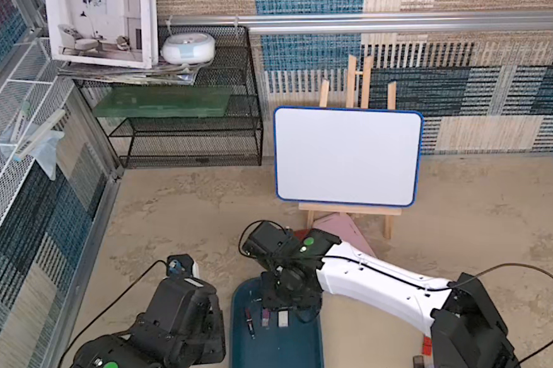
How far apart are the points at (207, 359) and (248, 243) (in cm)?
18.8
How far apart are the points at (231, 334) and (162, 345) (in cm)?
37.0
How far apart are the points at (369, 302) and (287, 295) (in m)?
0.191
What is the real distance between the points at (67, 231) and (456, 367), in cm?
88.9
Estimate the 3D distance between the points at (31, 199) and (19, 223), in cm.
5.8
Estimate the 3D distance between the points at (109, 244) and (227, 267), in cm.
28.7
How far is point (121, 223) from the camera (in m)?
1.113
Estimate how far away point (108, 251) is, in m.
1.072
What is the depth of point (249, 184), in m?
1.184
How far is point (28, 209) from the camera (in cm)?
91.9
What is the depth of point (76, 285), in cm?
107.0
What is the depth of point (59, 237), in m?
1.031
